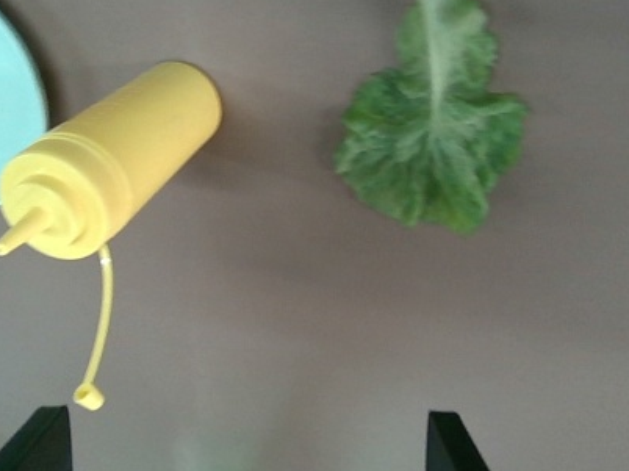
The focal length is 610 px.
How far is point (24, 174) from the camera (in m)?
0.294
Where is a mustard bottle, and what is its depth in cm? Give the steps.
Position in the image: (113, 160)
Opposite edges: (57, 126), (145, 202)
Span in the image = √((145 − 57)² + (202 − 126)²) = 116 px
Physical span ≈ 6.0 cm
Depth = focal length × physical span / span in the image = 610 × 6.0 / 116 = 31.6 cm
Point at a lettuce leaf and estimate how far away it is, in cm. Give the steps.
Position in the image: (434, 127)
Opposite edges: (387, 214), (489, 28)
Span in the image = √((489 − 387)² + (214 − 28)²) = 212 px
Physical span ≈ 14.3 cm
Depth = focal length × physical span / span in the image = 610 × 14.3 / 212 = 41.1 cm
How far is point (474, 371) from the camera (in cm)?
48.9
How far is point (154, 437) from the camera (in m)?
0.634
